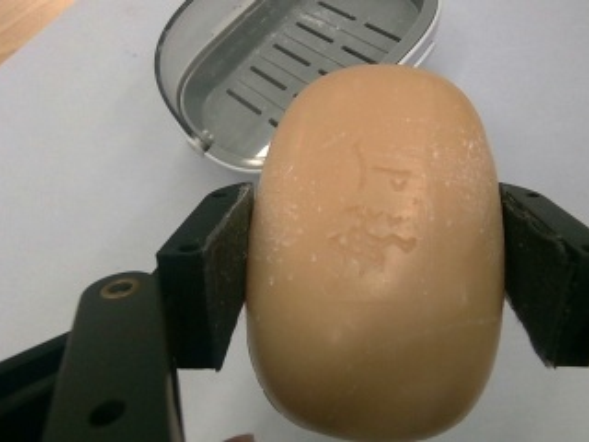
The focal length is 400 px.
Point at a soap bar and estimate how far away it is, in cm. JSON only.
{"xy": [374, 286], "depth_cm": 7.3}
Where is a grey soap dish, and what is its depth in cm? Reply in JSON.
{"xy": [243, 50], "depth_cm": 19.4}
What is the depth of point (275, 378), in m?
0.08
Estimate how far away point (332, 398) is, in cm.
7.5
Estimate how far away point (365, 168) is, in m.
0.08
